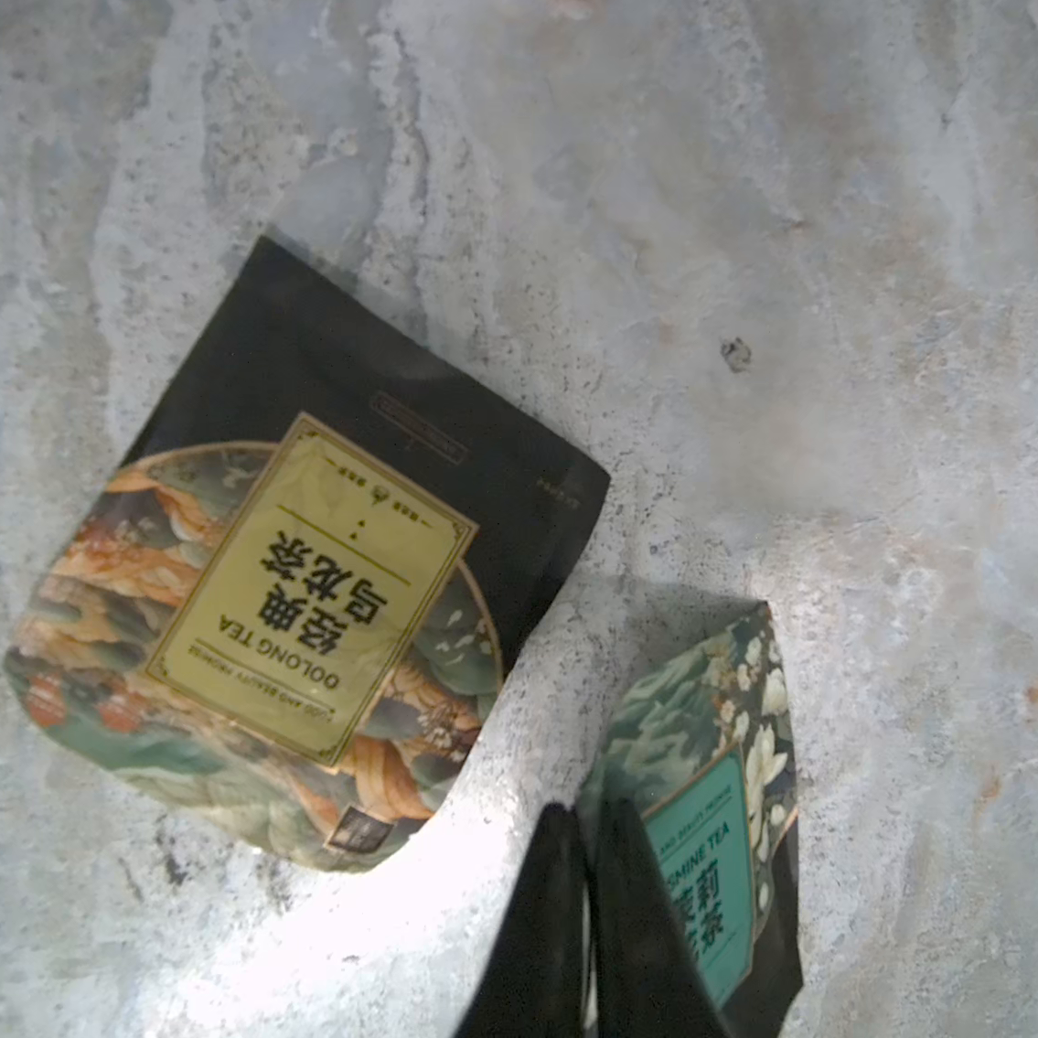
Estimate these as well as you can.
Question: The oolong bag near 307,574 width? A rough figure will do. Tell me briefly.
Answer: Somewhere near 77 mm.

